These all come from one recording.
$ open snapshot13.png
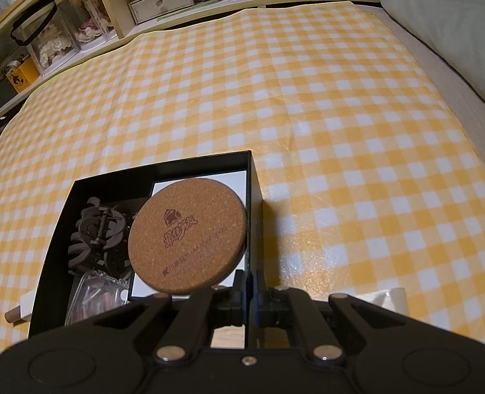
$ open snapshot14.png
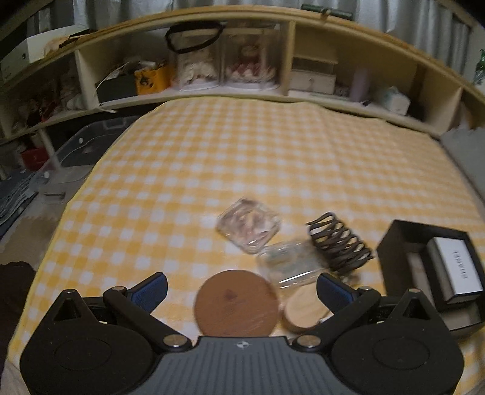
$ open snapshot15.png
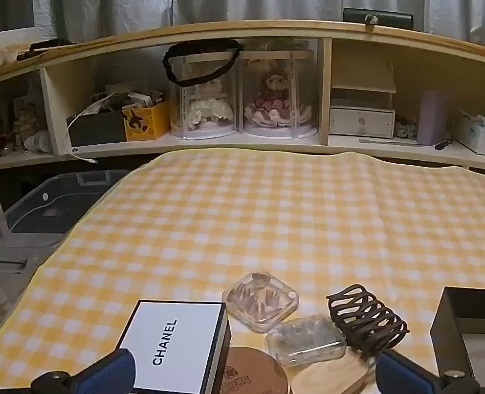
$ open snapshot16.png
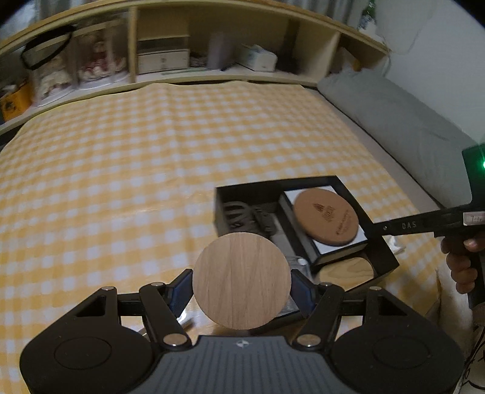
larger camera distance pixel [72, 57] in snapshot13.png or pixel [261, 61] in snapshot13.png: pixel [72, 57] in snapshot13.png
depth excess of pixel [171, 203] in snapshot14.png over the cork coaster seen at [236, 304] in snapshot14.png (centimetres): 9.6
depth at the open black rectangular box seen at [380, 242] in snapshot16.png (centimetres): 26.1
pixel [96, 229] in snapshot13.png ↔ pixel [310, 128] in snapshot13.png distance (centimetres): 25.0
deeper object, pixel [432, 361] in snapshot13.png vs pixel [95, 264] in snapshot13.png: pixel [95, 264] in snapshot13.png
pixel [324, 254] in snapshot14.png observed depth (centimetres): 26.0
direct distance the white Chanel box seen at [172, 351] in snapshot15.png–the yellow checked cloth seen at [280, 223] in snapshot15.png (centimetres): 31.3
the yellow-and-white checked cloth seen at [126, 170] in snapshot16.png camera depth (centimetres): 34.7
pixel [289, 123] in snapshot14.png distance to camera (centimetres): 51.8
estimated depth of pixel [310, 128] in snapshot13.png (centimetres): 29.5
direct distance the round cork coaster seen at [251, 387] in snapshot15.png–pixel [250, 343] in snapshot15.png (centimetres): 6.4
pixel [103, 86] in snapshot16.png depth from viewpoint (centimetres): 49.2
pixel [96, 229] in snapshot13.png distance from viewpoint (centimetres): 22.0
